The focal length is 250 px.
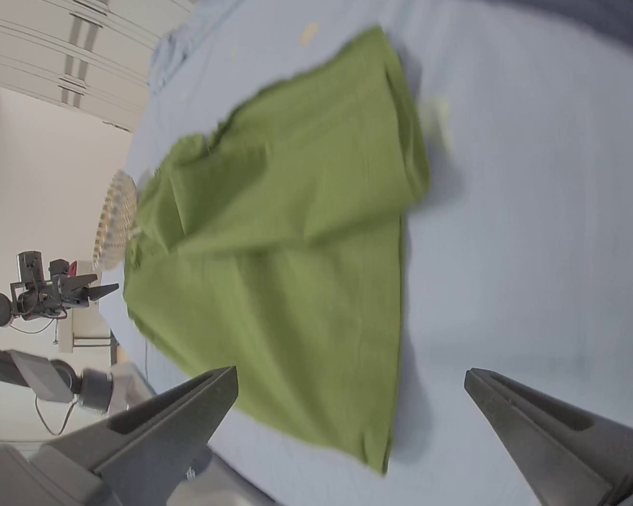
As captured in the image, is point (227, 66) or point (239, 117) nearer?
point (239, 117)

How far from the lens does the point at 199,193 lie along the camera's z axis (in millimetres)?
225

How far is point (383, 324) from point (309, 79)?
7.81 inches

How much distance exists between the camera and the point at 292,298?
16.5cm

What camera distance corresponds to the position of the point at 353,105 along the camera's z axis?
15.2cm

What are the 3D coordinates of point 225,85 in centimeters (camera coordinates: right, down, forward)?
(-14.8, -25.9, 34.1)

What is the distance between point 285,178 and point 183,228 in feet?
0.41

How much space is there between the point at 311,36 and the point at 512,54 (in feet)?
0.70

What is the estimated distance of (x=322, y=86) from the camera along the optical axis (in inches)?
6.86

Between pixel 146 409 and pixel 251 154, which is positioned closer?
pixel 146 409

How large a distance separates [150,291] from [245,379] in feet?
0.69

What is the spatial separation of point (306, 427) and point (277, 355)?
0.162 feet

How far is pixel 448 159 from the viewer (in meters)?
0.12

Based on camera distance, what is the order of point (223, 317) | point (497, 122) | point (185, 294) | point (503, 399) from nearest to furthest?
point (503, 399), point (497, 122), point (223, 317), point (185, 294)

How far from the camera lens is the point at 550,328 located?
3.05 inches

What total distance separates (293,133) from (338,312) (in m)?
0.14

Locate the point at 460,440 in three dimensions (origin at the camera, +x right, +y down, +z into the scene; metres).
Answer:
(0.068, 0.093, 0.092)

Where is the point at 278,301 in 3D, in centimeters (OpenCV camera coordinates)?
(-2.6, 3.2, 16.9)

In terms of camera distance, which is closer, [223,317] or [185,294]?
[223,317]

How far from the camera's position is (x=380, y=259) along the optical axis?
0.13 metres

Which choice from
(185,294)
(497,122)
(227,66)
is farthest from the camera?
(227,66)

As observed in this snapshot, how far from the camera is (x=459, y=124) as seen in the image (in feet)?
0.38

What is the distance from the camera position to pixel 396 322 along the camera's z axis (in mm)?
121
